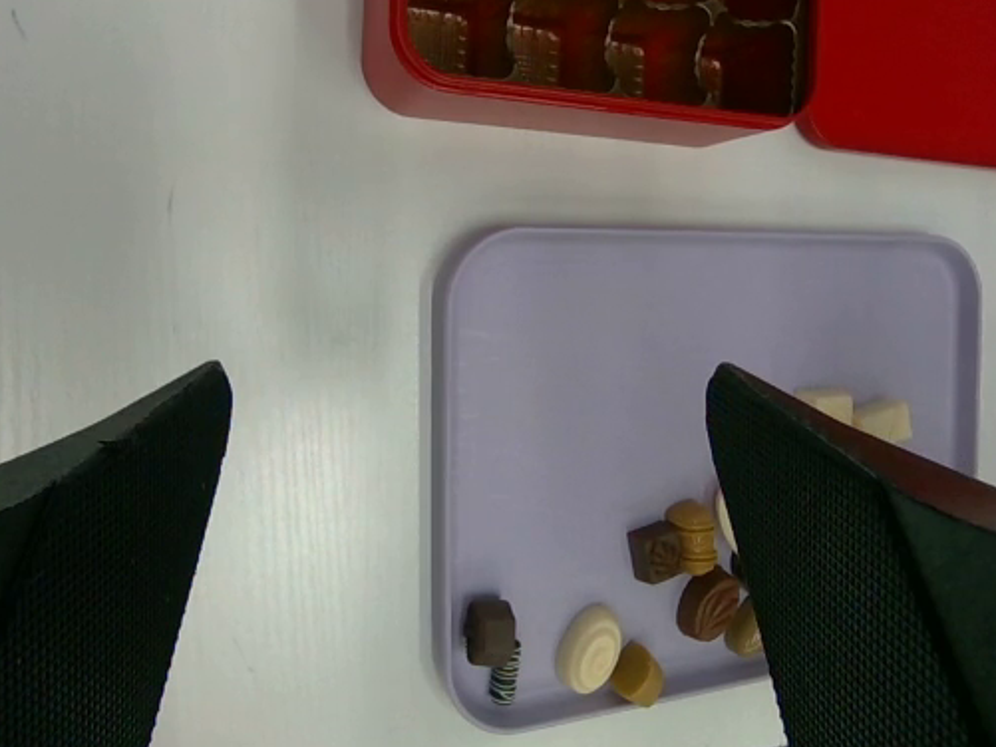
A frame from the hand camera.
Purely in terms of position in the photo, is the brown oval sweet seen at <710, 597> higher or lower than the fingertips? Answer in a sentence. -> The brown oval sweet seen at <710, 597> is lower in the photo.
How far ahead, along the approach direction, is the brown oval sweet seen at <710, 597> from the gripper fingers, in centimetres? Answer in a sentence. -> Only counting the approach direction, the brown oval sweet seen at <710, 597> is forward of the fingertip plane by 4.1 centimeters.
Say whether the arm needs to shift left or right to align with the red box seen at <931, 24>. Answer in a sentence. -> Horizontally, the red box is offset from the gripper to the right.
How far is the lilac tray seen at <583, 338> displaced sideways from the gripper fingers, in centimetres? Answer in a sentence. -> For the fingers to line up with the lilac tray, the hand should shift 4.9 centimeters to the right.
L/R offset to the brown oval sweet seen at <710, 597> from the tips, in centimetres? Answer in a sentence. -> Relative to the jaws, the side-to-side position of the brown oval sweet seen at <710, 597> is 11.0 centimeters to the right.
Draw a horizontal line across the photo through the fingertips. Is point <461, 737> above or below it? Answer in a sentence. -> In the photo, point <461, 737> is below the fingertips.
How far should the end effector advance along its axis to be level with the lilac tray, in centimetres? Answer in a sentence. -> Along the tool axis, the lilac tray sits beyond the tool tip by 12.9 centimeters.
